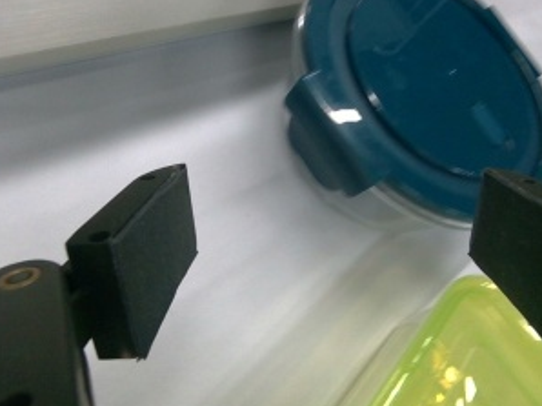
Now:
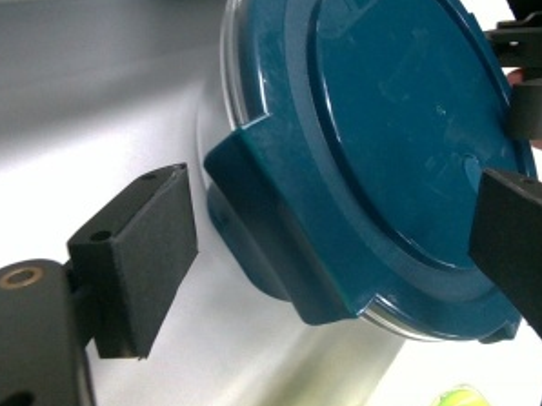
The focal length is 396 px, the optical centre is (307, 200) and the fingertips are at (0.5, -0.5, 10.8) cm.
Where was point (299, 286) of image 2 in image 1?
[343, 174]
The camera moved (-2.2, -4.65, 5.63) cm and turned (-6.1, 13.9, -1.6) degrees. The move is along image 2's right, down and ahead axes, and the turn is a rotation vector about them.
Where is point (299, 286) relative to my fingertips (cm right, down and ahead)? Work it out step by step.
In image 1: (343, 174)
Lens distortion: small
Corrected for the turn = (343, 174) rotated by (6.1, -13.9, 1.6) degrees = (247, 130)
Shift in y = 130 - 286 = -156 px
Pixels from centre = 130 - 200 = -70 px
Depth = (focal length * move down - pixels from centre * move ahead) / shift = (396 * (-4.65) - (-70) * 5.63) / (-156) = (-1841.4 - (-394.1)) / (-156) = -1447.3 / (-156) = 9.3 cm
Right of the camera = (x - centre x) * depth / focal length = (299 - 307) * 9.3 / 396 = -0.2 cm
Down from the camera = (y - centre y) * depth / focal length = (286 - 200) * 9.3 / 396 = 2.0 cm
From the fingertips = (right, down, depth) - fingertips = (-0.2, 2.0, 9.3) - (0.5, -0.5, 10.8) = (-0.7, 2.5, -1.5) cm
Would the fingertips close on that exact spot? no
